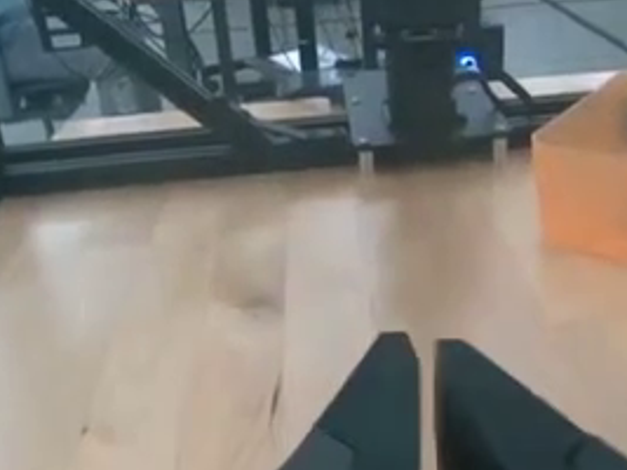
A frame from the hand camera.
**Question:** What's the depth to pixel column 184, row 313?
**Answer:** Roughly 44.5 cm.

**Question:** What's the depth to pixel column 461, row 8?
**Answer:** Roughly 56.8 cm.

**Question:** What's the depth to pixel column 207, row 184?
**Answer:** Roughly 61.6 cm.

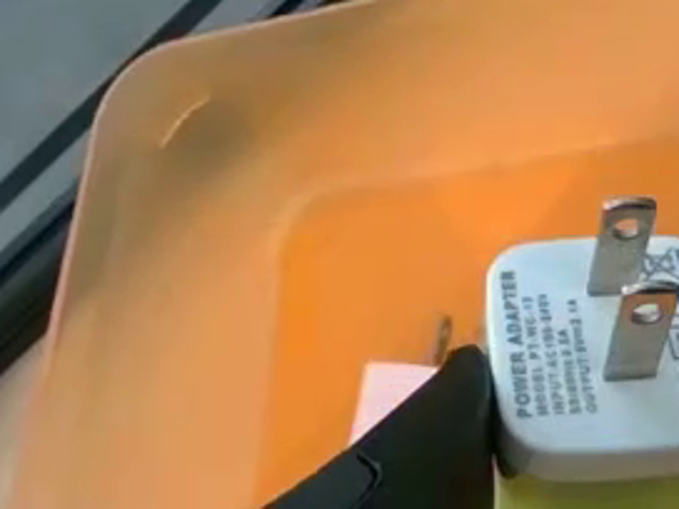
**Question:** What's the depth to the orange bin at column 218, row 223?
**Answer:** Roughly 23.5 cm.

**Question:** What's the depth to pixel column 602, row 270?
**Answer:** Roughly 9.5 cm.

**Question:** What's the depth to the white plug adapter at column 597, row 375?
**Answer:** Roughly 8.9 cm.

